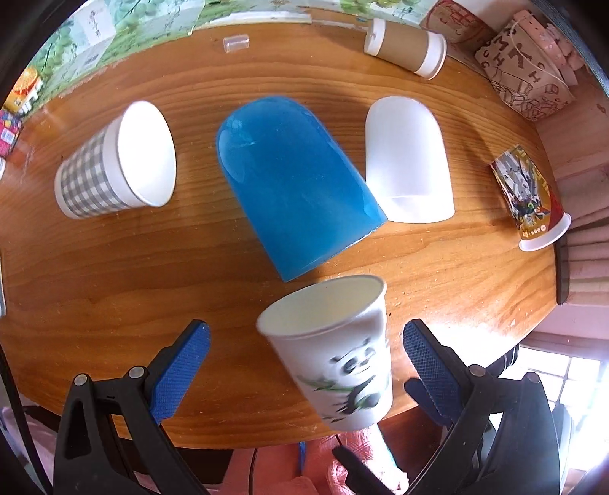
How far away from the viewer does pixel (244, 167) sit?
11.9 centimetres.

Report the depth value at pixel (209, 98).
Close to 16.3 centimetres.

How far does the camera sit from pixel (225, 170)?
Roughly 12.8 centimetres.

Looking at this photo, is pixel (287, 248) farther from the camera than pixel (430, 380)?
Yes

